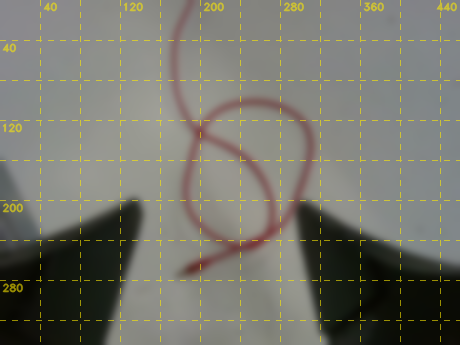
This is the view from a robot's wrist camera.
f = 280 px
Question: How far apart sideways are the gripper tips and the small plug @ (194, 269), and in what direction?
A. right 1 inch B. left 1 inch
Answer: B.

